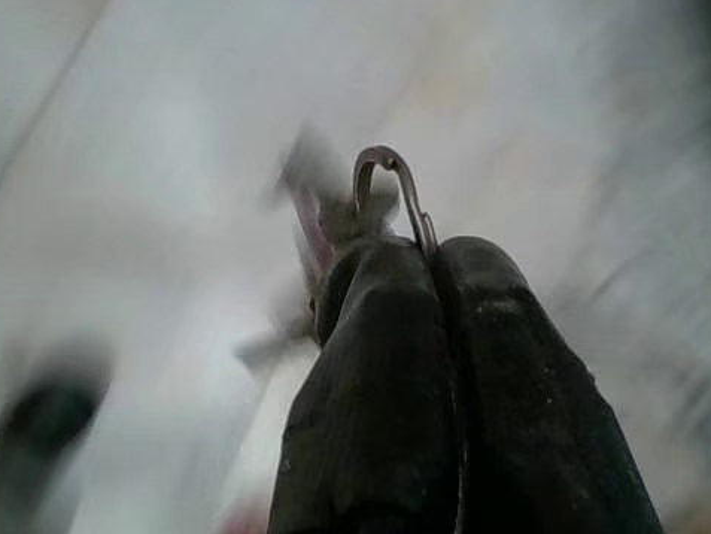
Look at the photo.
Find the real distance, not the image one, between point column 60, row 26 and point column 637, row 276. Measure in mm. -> 765 mm
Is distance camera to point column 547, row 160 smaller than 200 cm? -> yes
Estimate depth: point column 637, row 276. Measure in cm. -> 81.6 cm
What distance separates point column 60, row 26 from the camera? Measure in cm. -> 58.3 cm
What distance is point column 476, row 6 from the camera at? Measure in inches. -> 29.7 in
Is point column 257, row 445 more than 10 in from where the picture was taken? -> yes
